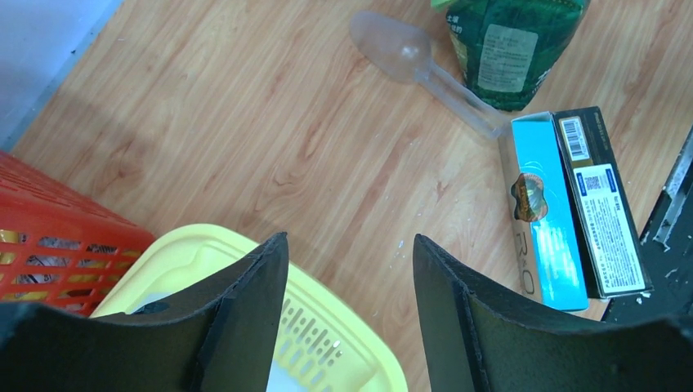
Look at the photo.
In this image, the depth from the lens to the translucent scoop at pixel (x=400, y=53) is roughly 41.9 cm.
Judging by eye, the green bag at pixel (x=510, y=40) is 32.2 cm from the camera.
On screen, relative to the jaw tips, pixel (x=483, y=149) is higher.
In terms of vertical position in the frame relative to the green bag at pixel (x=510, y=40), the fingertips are further down.
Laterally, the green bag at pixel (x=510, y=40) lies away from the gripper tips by 14.5 cm to the right.
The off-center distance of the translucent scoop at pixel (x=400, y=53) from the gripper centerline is 5.7 cm to the right.
